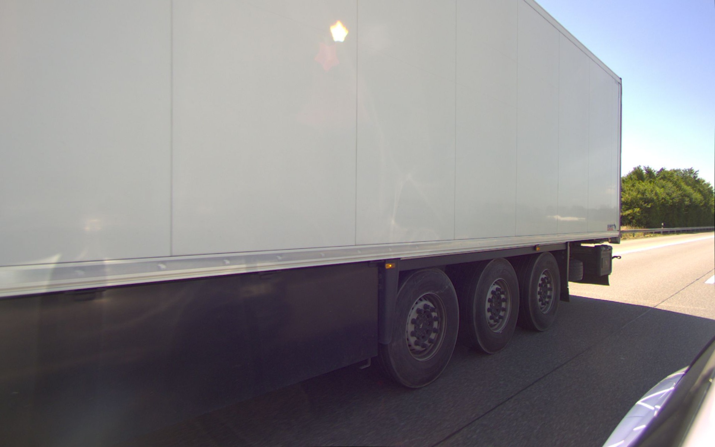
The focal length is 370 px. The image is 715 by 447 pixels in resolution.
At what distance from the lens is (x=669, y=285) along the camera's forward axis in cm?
836

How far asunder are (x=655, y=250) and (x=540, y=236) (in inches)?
706

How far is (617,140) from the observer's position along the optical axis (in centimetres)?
669

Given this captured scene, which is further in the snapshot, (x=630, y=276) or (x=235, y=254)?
(x=630, y=276)

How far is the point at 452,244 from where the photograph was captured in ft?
10.8

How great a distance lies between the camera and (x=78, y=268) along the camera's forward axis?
4.94ft

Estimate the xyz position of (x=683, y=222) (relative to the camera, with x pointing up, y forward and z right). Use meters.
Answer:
(-0.51, 56.07, 50.09)

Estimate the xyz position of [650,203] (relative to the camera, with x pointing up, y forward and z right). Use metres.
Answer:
(1.88, 44.89, 36.12)

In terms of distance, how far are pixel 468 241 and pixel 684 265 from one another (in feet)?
42.9

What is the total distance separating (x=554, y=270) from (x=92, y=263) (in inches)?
215

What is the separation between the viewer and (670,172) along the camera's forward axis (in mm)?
56154

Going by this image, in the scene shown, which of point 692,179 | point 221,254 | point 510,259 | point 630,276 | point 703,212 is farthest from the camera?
point 703,212

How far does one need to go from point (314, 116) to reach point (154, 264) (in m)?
1.26

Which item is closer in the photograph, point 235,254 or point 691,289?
point 235,254

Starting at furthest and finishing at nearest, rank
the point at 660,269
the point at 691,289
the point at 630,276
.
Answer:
1. the point at 660,269
2. the point at 630,276
3. the point at 691,289

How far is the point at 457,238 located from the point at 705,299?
271 inches

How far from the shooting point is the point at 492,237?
370 centimetres

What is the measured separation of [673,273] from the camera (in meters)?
10.4

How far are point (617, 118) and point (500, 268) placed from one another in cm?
333

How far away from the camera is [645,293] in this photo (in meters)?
7.41

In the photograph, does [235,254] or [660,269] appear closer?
[235,254]

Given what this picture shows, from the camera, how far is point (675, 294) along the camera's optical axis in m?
7.48

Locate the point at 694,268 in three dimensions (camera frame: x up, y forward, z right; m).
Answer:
(-1.44, 11.30, 10.44)
